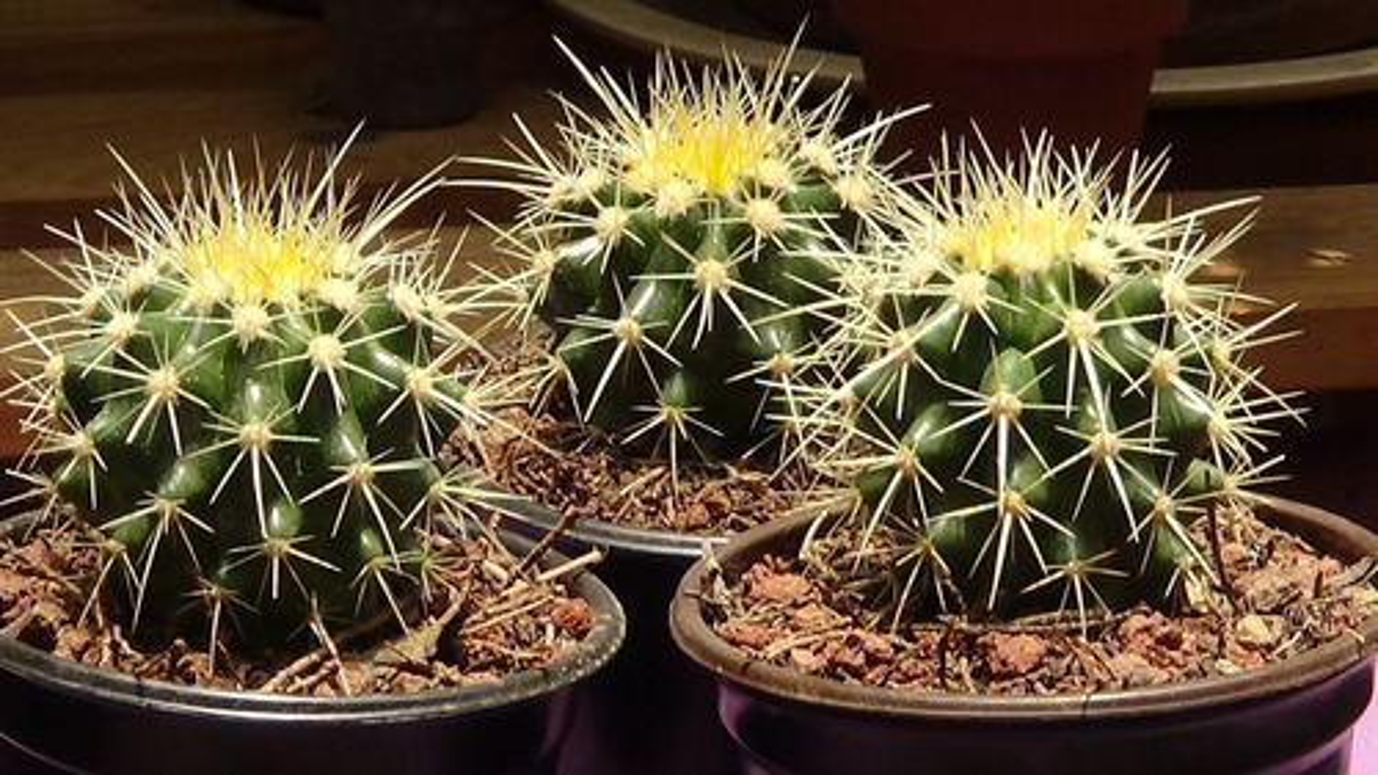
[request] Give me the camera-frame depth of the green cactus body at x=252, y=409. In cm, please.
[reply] 56.2 centimeters
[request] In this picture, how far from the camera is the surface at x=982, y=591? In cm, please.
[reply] 56.8 centimeters
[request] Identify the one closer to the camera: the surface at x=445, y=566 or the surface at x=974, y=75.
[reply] The surface at x=445, y=566
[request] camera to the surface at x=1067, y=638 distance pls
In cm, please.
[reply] 55.9 centimeters
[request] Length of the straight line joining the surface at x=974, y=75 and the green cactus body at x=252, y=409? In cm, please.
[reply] 24.5 centimeters
